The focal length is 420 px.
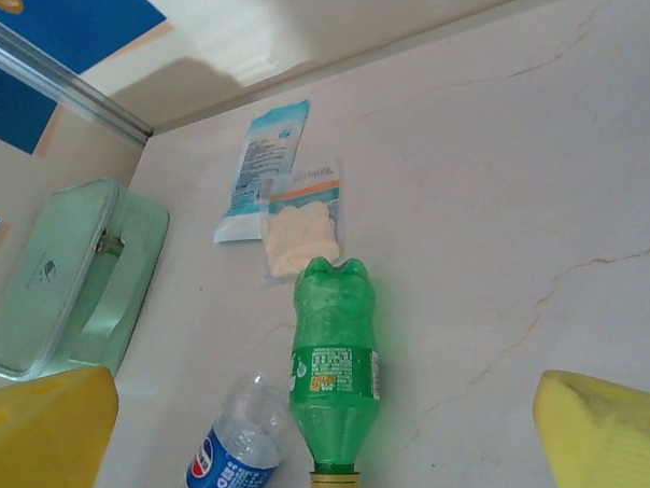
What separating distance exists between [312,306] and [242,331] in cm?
13.7

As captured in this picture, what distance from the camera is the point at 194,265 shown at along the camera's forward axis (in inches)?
19.55

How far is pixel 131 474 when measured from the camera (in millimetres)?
422

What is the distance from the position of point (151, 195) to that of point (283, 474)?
1.510 ft

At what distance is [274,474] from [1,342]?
16.11 inches

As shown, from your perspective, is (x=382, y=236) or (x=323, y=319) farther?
(x=382, y=236)

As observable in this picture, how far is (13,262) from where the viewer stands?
0.611 m

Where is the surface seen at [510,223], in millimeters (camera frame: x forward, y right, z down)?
(296, 130, -14)

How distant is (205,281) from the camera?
18.59 inches

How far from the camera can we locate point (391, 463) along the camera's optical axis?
0.281m

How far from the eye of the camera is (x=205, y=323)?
1.460 ft

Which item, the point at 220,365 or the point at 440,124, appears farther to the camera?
the point at 220,365

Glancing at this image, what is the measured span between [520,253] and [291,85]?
0.382 m

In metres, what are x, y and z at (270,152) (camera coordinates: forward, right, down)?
(0.474, -0.061, -0.103)

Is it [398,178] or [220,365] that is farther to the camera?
[220,365]

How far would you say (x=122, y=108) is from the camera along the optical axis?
72.0cm

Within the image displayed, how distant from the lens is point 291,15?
467 millimetres

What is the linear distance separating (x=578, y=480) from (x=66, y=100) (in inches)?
31.71

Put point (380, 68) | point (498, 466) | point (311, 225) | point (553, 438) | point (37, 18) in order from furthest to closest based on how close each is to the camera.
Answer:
1. point (37, 18)
2. point (380, 68)
3. point (311, 225)
4. point (498, 466)
5. point (553, 438)

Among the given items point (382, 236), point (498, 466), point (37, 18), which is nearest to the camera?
point (498, 466)

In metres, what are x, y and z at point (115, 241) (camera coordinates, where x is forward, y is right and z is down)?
(0.495, -0.248, -0.003)

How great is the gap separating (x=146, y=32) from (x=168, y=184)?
202 mm

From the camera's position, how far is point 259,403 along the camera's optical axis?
0.297 meters
